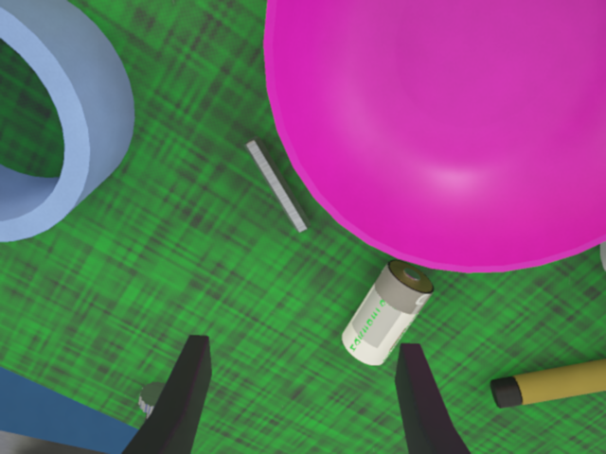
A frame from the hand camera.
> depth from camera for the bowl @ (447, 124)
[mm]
208 millimetres
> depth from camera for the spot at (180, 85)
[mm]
206 millimetres
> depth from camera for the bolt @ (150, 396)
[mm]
274 millimetres
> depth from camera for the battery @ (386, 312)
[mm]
229 millimetres
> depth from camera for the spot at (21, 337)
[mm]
271 millimetres
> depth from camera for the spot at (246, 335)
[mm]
268 millimetres
